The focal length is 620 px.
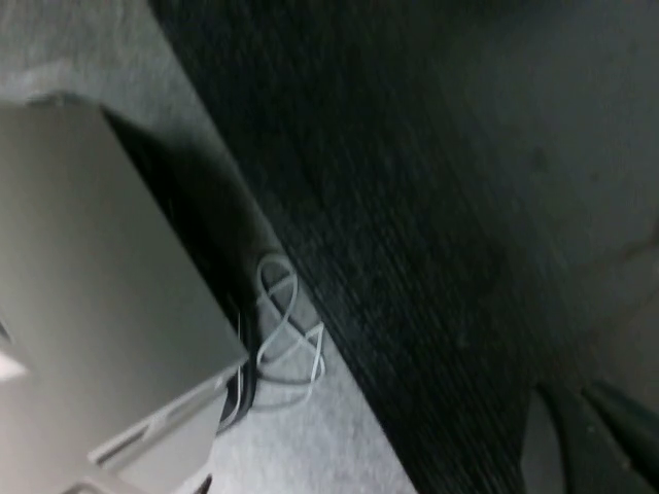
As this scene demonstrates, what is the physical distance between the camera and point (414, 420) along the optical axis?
37.1 cm

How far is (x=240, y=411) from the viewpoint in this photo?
981 millimetres

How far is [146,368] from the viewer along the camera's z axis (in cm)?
62.0

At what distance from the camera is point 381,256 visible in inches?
14.39

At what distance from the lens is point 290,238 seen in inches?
14.27

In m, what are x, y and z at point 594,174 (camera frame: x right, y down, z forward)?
(0.162, -0.048, 0.372)

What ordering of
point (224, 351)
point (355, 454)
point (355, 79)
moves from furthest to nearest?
point (355, 454) → point (224, 351) → point (355, 79)

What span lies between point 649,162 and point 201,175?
74.9 centimetres

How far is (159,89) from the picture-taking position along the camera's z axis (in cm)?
101.1

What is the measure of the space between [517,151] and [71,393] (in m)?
0.389

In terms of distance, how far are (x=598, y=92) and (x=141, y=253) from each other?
539 millimetres

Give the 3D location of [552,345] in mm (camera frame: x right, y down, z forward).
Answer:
(138, 54, 374)

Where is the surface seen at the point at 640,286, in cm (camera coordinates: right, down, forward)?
(19.2, 1.9, 37.7)

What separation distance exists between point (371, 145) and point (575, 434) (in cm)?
28.7

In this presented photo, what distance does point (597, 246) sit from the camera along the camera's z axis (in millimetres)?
374

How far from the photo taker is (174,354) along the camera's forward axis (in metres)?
0.681

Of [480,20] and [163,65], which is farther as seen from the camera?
[163,65]

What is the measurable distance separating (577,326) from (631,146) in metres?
0.112

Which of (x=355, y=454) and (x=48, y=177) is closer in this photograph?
(x=48, y=177)

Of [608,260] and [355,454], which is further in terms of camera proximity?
[355,454]

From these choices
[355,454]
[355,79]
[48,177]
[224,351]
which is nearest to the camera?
[355,79]

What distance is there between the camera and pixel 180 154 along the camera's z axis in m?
1.010

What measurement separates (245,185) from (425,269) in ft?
0.383
